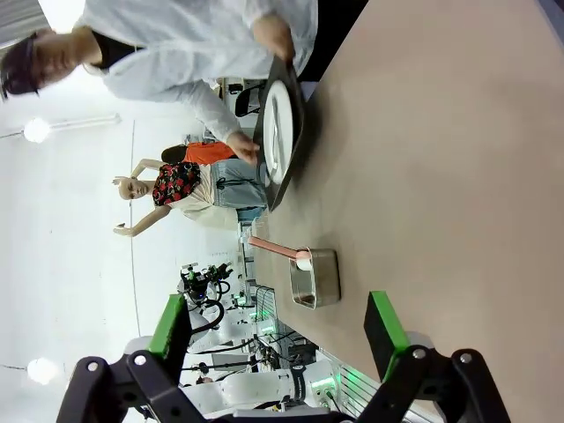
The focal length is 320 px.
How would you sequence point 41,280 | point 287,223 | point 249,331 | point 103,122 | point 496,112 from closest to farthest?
point 496,112 → point 287,223 → point 249,331 → point 41,280 → point 103,122

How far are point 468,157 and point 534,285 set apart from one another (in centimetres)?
14.2

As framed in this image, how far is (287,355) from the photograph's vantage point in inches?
81.78

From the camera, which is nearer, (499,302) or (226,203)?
(499,302)

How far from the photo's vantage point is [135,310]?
14.249 feet

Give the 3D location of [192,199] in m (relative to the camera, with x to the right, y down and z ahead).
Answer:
(-0.605, -0.114, 2.080)

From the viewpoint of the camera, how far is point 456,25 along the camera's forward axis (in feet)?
0.85

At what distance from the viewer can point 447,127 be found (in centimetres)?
30.7

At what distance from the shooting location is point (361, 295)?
0.52 m

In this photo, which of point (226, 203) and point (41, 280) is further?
point (41, 280)

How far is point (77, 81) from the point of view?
3580 millimetres

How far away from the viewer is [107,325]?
4.17 m

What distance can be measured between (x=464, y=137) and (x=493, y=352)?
217 millimetres

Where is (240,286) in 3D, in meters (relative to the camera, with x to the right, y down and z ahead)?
(-0.630, 1.029, 4.588)

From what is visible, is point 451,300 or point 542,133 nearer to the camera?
point 542,133

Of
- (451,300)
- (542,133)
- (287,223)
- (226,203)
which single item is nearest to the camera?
(542,133)

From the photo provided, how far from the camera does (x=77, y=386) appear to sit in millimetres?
80

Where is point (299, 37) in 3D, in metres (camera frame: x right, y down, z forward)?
(0.040, -0.442, 0.705)

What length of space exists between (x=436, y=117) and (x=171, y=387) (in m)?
0.35

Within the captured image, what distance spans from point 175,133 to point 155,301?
2.66 metres

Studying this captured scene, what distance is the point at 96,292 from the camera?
13.752ft

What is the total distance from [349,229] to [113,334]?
15.925 ft

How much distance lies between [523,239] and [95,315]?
5.19 m
